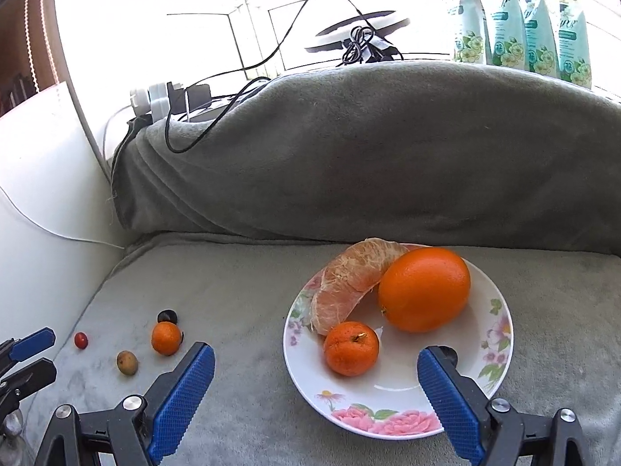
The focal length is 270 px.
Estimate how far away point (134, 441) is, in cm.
5.0
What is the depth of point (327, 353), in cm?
19.2
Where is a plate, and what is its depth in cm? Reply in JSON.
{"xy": [501, 312], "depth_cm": 17.6}
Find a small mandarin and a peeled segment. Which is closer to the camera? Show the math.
Small mandarin: pixel (351, 348), depth ≈ 18.3 cm
Peeled segment: pixel (348, 276), depth ≈ 21.9 cm
Compare the depths: 18.3 < 21.9
Closer: small mandarin
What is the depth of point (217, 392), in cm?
21.6
